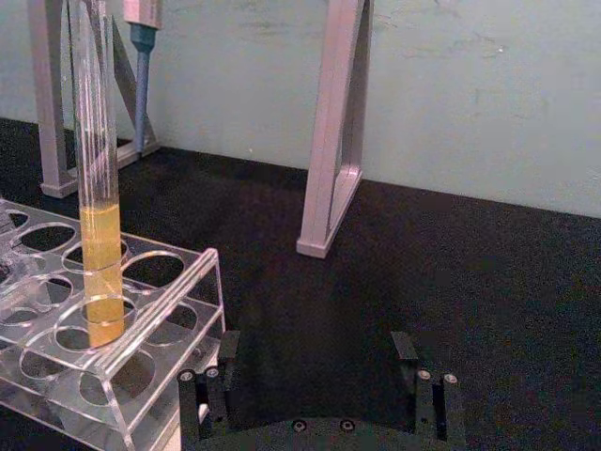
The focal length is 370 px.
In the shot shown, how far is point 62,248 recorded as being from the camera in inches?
7.66

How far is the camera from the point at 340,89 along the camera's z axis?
0.267m

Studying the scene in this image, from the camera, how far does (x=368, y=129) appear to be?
0.422 meters

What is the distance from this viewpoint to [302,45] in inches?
15.85

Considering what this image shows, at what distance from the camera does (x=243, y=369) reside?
21.4cm

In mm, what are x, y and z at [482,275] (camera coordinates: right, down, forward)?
(147, 40, 295)

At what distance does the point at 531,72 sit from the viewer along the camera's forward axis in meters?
0.349

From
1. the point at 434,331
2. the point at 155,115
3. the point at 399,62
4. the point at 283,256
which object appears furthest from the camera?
the point at 155,115

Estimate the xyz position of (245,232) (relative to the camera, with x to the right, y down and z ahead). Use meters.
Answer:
(-0.048, 0.006, 0.336)

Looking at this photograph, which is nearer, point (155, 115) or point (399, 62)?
point (399, 62)

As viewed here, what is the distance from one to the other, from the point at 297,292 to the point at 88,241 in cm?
14.2

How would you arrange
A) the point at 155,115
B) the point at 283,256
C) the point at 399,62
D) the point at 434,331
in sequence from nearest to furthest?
the point at 434,331 < the point at 283,256 < the point at 399,62 < the point at 155,115

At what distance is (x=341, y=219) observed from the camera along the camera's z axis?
35.1cm

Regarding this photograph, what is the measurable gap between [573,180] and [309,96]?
0.970 feet

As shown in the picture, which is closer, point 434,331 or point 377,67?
point 434,331

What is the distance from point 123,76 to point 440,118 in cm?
36.5

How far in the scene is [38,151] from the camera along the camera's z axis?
1.586ft

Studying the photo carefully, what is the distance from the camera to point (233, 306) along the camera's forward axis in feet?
0.841

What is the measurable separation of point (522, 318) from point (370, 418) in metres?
0.139

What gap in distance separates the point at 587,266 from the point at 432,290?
0.150m

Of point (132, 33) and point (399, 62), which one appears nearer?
point (132, 33)

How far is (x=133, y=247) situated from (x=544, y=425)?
9.27 inches

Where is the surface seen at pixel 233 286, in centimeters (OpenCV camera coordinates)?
(-4.8, 4.5, 27.4)
